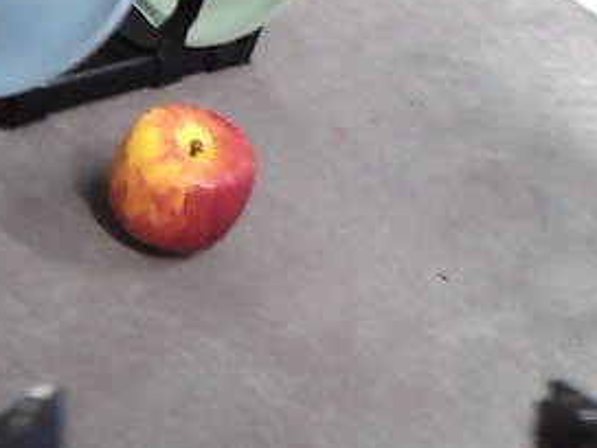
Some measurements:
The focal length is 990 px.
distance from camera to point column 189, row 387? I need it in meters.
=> 0.459 m
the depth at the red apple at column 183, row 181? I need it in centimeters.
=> 48.0 cm
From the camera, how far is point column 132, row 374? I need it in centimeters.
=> 45.4 cm
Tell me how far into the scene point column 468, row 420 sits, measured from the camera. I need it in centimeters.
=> 51.3 cm
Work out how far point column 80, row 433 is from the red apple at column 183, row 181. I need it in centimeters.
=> 12.9 cm
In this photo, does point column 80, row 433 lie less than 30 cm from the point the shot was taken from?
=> no
